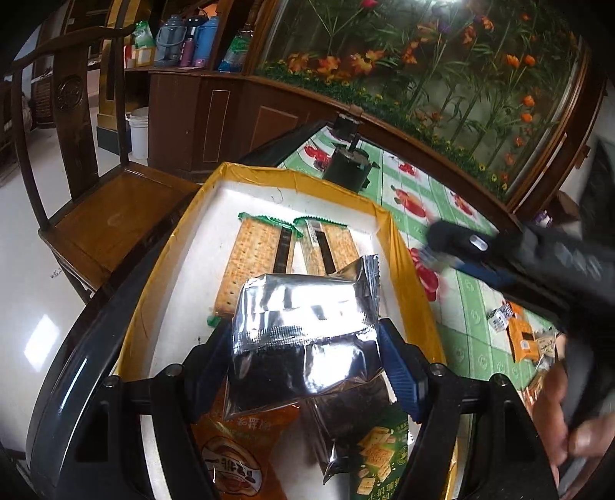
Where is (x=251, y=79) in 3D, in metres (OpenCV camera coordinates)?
(-0.297, -0.973, 0.990)

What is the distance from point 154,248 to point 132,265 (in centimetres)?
2.6

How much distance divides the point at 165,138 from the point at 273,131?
2.320ft

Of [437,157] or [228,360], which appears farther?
[437,157]

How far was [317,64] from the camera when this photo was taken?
3.060ft

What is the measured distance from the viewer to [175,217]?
20.9 centimetres

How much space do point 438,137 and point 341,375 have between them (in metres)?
1.411

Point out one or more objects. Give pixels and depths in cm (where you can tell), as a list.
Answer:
- shallow tray [153,277]: 11.3 cm
- silver foil packet [303,319]: 10.5 cm
- wooden chair [115,208]: 48.7 cm
- orange snack bag [230,458]
- green cracker bag [380,454]: 9.4 cm

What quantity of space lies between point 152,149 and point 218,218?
1.577 m

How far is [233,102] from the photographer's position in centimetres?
109.6

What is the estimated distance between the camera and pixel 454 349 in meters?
0.211

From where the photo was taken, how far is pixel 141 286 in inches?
5.74

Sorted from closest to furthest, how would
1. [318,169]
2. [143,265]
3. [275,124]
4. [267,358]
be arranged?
[267,358]
[143,265]
[318,169]
[275,124]

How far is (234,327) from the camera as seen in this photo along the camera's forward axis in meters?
0.102

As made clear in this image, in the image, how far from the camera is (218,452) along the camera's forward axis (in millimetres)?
88

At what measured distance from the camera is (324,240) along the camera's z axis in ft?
0.691

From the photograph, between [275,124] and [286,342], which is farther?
[275,124]

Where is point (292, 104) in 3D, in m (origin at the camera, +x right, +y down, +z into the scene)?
(-0.073, -0.827, 1.075)
